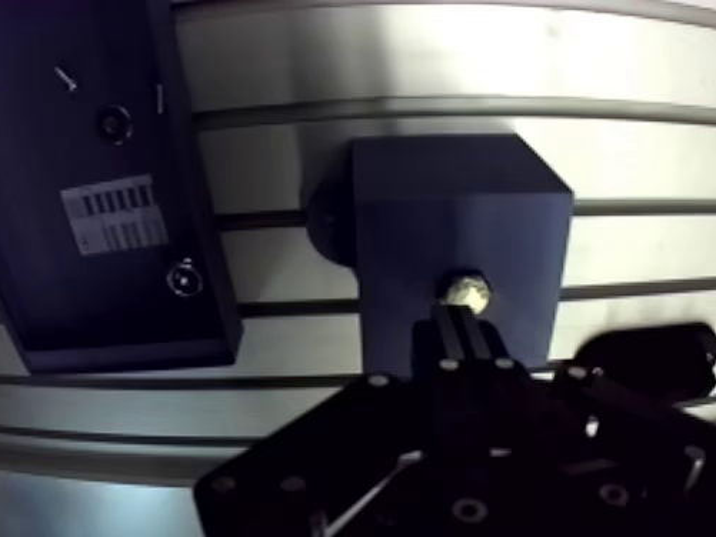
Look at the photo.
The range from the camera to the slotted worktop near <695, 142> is 23 centimetres.
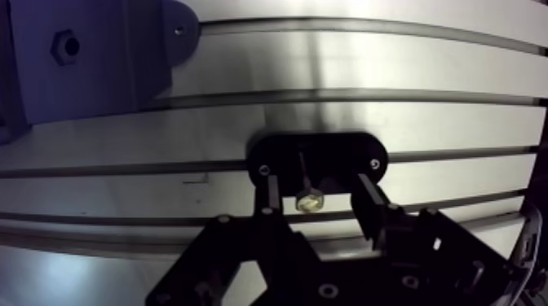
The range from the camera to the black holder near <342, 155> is 21 centimetres.
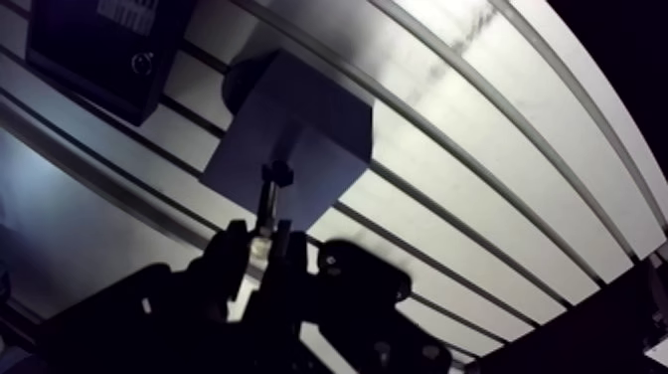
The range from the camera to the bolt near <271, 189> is 20 centimetres.
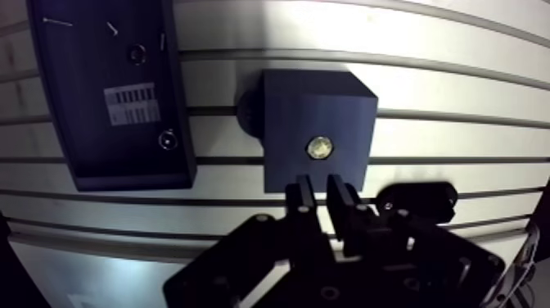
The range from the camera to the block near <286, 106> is 19 centimetres.
